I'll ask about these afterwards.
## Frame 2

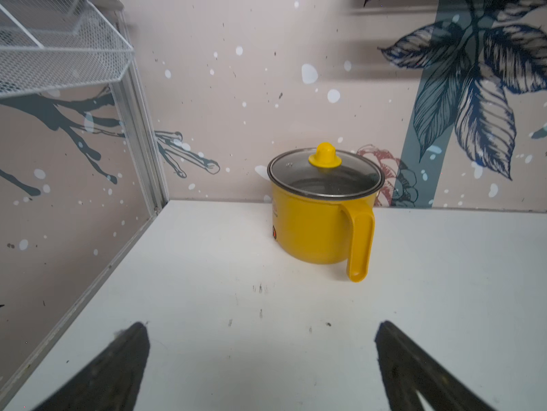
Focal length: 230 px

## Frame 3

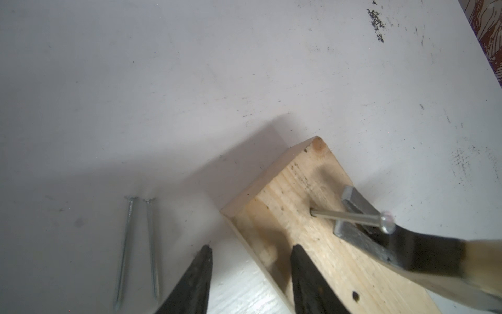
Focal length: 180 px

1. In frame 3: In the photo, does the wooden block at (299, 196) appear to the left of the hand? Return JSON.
{"result": false}
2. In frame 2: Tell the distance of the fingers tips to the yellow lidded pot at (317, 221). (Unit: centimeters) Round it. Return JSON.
{"result_cm": 23}
